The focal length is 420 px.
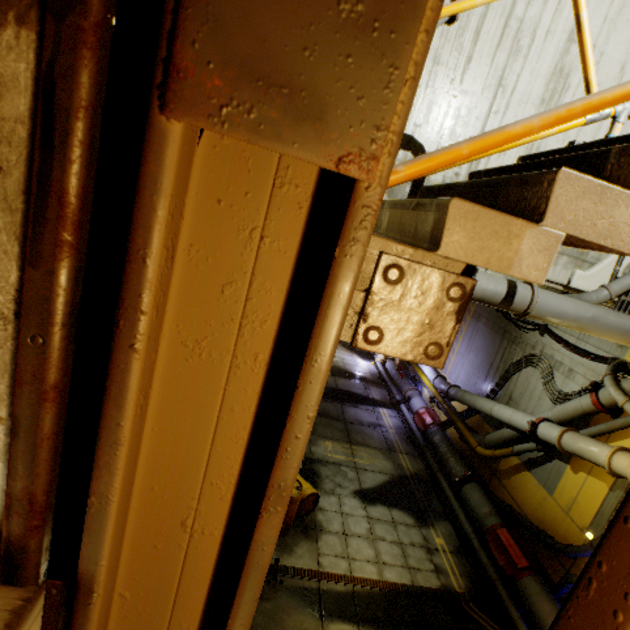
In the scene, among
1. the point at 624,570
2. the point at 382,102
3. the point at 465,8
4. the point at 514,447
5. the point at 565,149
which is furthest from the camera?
the point at 514,447

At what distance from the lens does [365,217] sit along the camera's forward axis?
0.92 m

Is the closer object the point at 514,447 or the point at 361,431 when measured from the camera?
the point at 514,447

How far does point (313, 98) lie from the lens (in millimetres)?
846

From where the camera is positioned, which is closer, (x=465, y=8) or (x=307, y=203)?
(x=307, y=203)

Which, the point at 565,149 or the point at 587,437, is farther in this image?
the point at 587,437

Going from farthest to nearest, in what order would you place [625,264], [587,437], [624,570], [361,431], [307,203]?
1. [361,431]
2. [587,437]
3. [625,264]
4. [624,570]
5. [307,203]

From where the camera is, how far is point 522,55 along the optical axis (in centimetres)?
618

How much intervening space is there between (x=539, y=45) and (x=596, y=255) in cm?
337

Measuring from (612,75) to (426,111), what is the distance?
2857 mm

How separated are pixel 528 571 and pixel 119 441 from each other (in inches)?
454

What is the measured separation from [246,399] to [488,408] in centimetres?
1283

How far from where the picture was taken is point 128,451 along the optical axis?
1076 mm

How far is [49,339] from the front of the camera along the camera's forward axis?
0.98 m

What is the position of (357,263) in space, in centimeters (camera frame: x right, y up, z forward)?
(10, 11, 95)

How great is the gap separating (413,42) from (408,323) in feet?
3.86

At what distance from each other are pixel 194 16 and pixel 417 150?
6.21 m

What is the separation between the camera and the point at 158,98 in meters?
0.85

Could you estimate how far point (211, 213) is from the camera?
1069 mm

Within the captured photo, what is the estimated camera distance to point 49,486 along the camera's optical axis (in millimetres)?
1095

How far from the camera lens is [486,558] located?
10.1m

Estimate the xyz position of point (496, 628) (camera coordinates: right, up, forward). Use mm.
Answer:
(3931, -6796, 8494)

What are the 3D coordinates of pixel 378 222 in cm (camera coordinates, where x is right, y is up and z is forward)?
(48, 68, 314)
